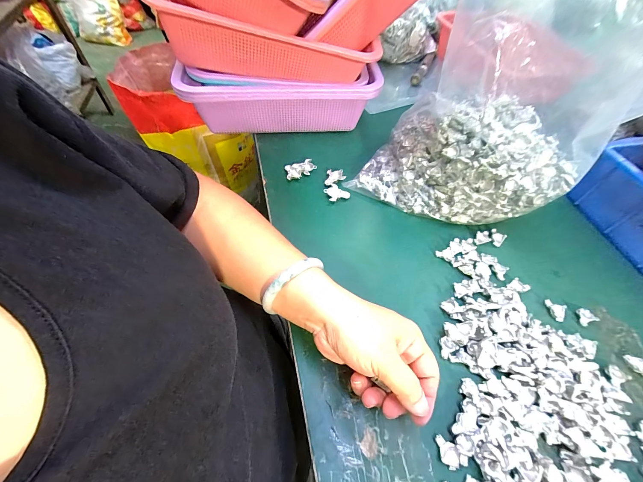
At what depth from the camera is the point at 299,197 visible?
39.0 centimetres

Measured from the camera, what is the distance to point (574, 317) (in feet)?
1.008

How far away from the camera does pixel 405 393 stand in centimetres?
20.2

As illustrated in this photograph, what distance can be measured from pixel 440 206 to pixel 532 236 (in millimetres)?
145

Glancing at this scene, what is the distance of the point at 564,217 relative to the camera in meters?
0.412

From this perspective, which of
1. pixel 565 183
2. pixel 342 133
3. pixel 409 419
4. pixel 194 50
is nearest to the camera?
pixel 409 419

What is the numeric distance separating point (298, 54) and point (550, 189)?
342mm

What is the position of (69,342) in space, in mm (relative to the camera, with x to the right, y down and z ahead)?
(-112, 45, 123)

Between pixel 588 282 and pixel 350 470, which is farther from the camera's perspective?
pixel 588 282

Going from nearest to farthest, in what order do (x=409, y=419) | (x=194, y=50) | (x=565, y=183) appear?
1. (x=409, y=419)
2. (x=565, y=183)
3. (x=194, y=50)

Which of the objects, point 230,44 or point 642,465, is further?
point 230,44

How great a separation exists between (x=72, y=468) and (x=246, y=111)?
1.327 feet

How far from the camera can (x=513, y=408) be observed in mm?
246

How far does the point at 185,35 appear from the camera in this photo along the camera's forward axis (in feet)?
1.096

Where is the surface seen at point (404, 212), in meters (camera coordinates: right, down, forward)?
(0.115, -0.040, 0.386)

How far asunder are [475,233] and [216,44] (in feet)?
1.336

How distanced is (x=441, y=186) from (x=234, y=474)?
338mm

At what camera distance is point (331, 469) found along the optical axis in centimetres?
22.3

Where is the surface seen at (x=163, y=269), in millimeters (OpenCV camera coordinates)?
(-98, 18, 173)

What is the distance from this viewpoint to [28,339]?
0.117 metres

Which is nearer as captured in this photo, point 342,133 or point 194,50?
point 194,50

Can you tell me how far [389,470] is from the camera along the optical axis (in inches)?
8.81

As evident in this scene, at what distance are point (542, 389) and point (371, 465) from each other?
0.556 ft
